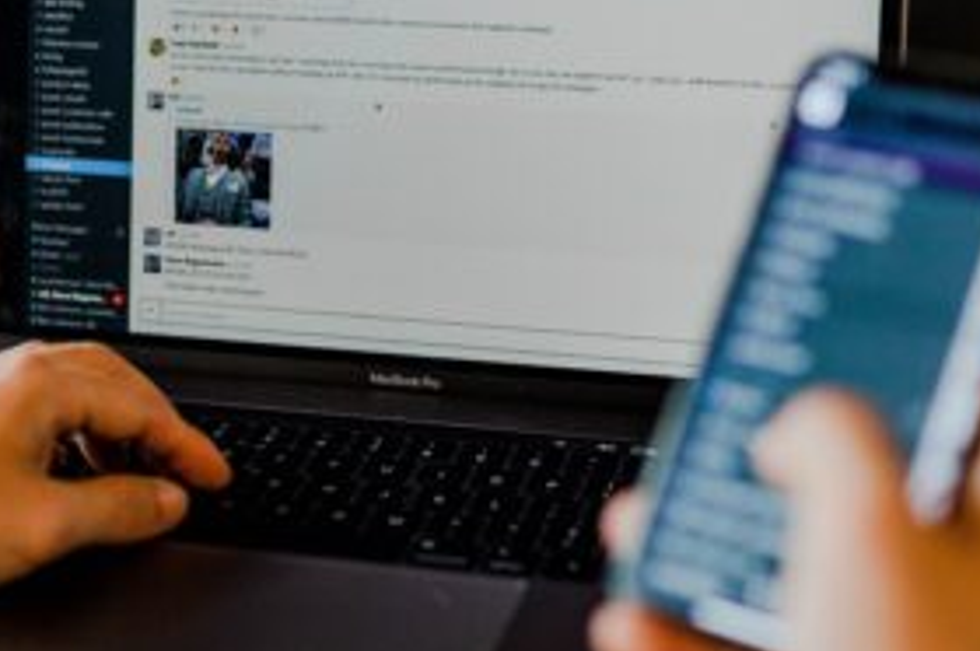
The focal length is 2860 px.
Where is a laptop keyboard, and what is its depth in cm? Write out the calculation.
Position in the image: (411, 491)
Endpoints: (194, 495), (628, 484)
Size in pixels = √((628 − 194)² + (495 − 484)²) = 434 px
Physical size ≈ 13.2 cm
Depth = focal length × physical size ÷ size in pixels = 2860 × 13.2 ÷ 434 = 87.0 cm
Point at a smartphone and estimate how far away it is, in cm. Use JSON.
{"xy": [859, 313], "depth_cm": 68.7}
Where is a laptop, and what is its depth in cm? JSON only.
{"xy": [393, 215], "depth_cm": 93.2}
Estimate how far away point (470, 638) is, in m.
0.794
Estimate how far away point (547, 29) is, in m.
0.920
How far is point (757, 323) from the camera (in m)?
0.700
